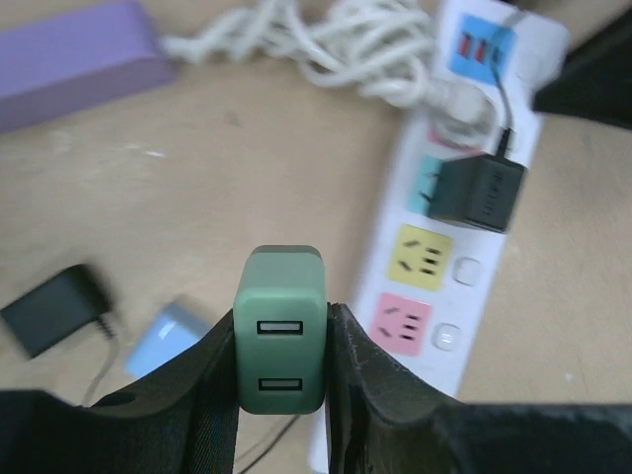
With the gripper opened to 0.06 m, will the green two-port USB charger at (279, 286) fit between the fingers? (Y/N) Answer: Y
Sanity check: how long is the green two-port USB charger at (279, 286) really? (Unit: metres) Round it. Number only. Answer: 0.05
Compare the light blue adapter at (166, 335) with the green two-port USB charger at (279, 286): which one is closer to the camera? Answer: green two-port USB charger
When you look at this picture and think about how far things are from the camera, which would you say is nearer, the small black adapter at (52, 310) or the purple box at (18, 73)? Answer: purple box
